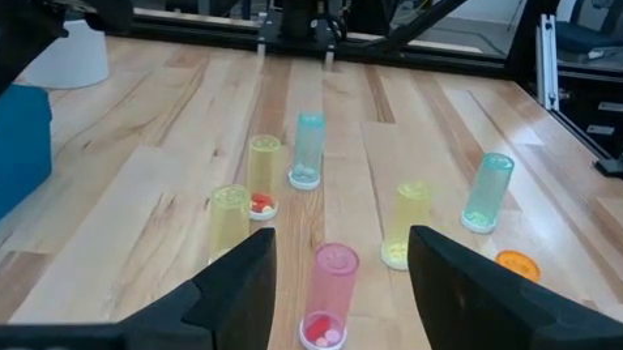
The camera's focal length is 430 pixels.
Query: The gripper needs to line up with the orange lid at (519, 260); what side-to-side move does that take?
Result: right by 10.1 cm
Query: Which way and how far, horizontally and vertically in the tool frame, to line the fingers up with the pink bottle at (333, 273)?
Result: right by 0.2 cm / down by 5.9 cm
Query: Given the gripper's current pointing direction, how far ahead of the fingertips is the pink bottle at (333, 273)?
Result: 7.7 cm
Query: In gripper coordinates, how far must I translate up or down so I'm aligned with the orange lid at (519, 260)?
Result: down by 6.4 cm
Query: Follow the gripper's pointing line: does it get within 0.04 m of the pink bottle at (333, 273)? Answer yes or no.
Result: no
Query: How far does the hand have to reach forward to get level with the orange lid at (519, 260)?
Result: 9.7 cm
